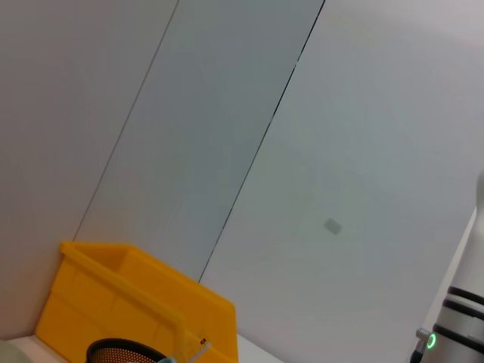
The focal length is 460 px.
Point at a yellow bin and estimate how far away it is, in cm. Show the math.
Position in the image: (113, 291)
Endpoints: (47, 302), (230, 302)
Apparent span = 230 - 47 = 183 px
True span ≈ 22.1 cm
Distance from the camera = focal length * true span / apparent span = 460 * 22.1 / 183 = 55.6 cm
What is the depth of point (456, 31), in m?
0.841
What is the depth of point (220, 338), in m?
0.590
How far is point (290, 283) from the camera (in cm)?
87.9
